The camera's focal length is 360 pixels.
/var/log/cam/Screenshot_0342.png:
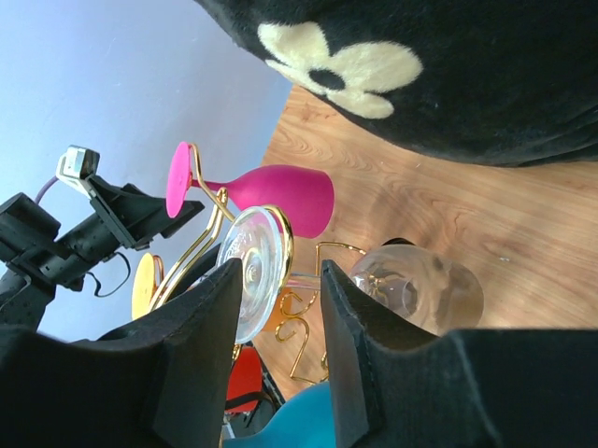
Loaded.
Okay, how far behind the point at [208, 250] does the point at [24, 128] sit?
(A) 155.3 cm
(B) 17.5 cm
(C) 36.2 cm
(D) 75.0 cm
C

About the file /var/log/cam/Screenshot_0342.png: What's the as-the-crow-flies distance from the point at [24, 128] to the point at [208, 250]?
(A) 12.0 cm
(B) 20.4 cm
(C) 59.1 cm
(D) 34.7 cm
C

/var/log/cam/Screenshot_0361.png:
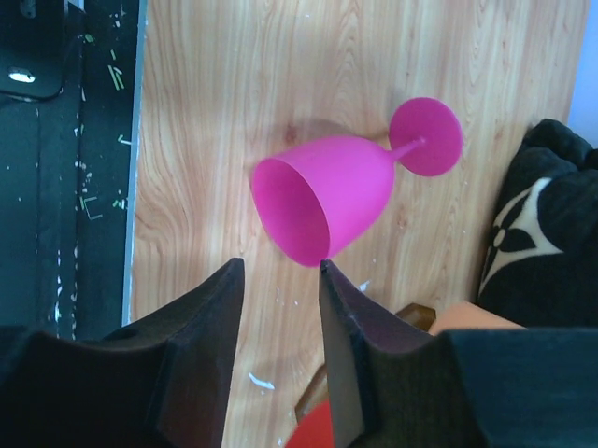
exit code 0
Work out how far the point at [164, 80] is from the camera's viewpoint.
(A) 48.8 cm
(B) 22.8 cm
B

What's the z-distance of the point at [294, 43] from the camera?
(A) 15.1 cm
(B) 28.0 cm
B

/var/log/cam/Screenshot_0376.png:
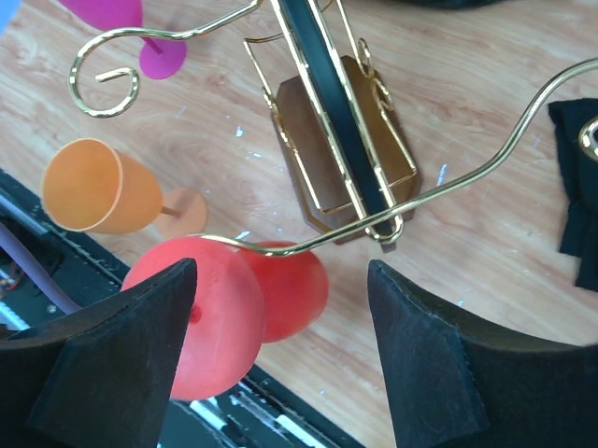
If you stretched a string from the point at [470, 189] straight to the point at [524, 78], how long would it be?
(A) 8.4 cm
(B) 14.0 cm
B

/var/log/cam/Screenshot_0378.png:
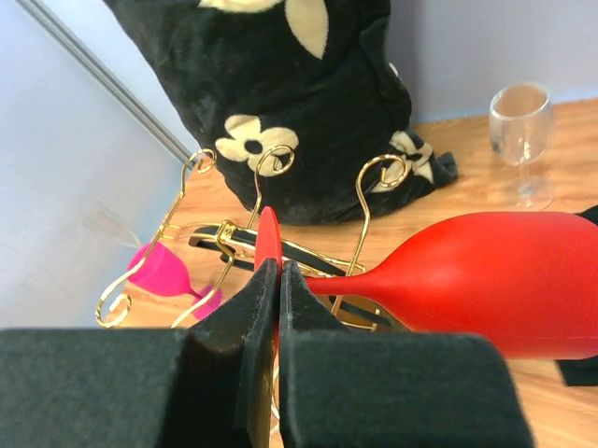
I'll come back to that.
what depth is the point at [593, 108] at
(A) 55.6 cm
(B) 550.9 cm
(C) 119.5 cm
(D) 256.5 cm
A

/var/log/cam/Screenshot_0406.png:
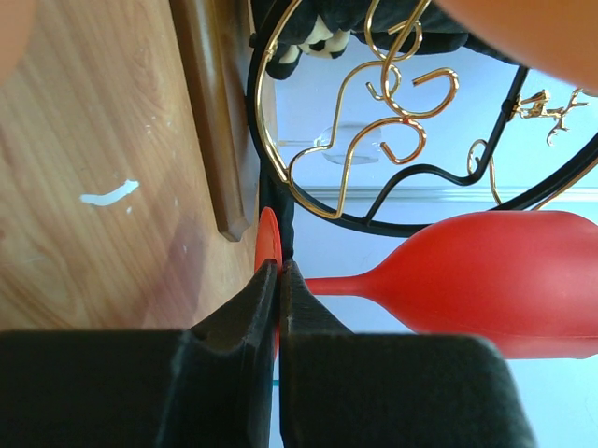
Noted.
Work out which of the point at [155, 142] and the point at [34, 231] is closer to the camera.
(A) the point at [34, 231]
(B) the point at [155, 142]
A

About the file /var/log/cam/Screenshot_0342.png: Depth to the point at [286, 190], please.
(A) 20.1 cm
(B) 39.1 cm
B

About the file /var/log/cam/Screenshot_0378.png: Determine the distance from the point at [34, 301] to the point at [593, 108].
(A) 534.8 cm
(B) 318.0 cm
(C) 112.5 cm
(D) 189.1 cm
C

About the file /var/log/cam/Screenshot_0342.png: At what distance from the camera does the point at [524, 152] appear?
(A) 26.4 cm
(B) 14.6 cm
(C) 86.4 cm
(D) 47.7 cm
A

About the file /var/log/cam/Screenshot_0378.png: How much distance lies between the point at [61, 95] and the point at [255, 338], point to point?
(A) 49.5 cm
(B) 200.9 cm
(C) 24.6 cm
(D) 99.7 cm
D

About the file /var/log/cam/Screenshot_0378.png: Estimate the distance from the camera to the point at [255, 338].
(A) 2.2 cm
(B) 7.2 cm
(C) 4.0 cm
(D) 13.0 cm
B

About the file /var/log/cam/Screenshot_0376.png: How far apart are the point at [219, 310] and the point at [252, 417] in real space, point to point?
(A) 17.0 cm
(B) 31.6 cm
B

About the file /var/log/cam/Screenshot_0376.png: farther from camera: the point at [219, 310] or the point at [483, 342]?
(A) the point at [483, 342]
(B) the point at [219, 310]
B

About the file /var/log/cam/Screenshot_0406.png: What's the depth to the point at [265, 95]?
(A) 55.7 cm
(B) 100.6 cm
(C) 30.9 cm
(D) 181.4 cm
A

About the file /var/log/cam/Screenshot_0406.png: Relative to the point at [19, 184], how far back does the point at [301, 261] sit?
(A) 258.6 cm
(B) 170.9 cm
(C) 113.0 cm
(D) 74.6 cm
D

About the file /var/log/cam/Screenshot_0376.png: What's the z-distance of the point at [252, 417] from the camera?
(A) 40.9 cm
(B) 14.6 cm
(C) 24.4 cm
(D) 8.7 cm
A

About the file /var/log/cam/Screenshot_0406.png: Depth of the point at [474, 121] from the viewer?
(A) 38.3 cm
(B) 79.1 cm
B

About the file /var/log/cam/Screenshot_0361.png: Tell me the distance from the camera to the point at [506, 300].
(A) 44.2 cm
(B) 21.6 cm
A

